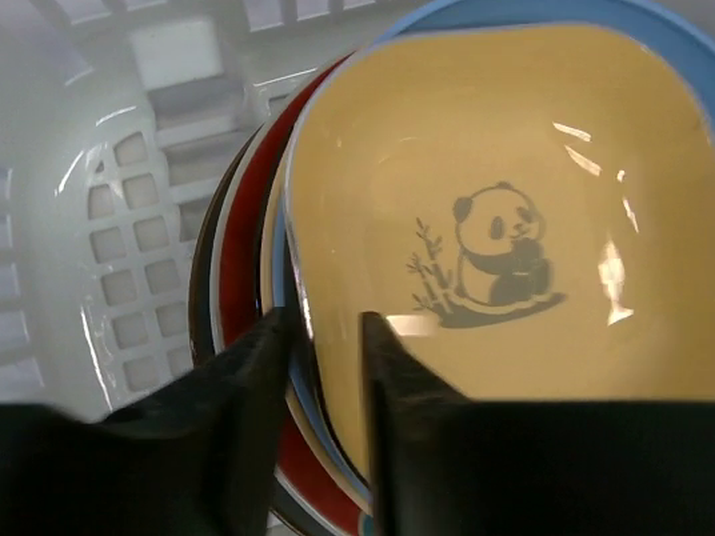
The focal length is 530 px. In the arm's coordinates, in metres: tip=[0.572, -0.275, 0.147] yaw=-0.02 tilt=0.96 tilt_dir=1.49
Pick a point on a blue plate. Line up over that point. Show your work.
Blue plate: at (712, 87)
Where the gripper would land: (322, 321)
Gap right in the picture ≈ 0.132 m
Gap up in the picture ≈ 0.080 m
Picture right, in the arm's axes = (cos(yaw), sin(yaw)) = (cos(-0.02), sin(-0.02)) = (1.000, -0.020)
Picture up, in the arm's axes = (-sin(yaw), cos(yaw)) = (0.020, 1.000)
Move = gap right × picture right + gap up × picture up = 0.132 × (1.000, -0.020) + 0.080 × (0.020, 1.000) = (0.134, 0.077) m
New position = tip + move = (0.572, -0.275) + (0.134, 0.077) = (0.706, -0.198) m
Length of the move = √(0.134² + 0.077²) = 0.155 m
Lined up already (within 0.02 m)? 0.155 ≥ 0.02, so no
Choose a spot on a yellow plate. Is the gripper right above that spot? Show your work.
Yellow plate: at (512, 179)
Where the gripper would land: (322, 321)
Gap right in the picture ≈ 0.067 m
Gap up in the picture ≈ 0.049 m
Picture right, in the arm's axes = (cos(yaw), sin(yaw)) = (cos(-0.02), sin(-0.02)) = (1.000, -0.020)
Picture up, in the arm's axes = (-sin(yaw), cos(yaw)) = (0.020, 1.000)
Move = gap right × picture right + gap up × picture up = 0.067 × (1.000, -0.020) + 0.049 × (0.020, 1.000) = (0.068, 0.048) m
New position = tip + move = (0.572, -0.275) + (0.068, 0.048) = (0.640, -0.227) m
Length of the move = √(0.068² + 0.048²) = 0.083 m
Lined up (within 0.02 m)? 0.083 ≥ 0.02, so no
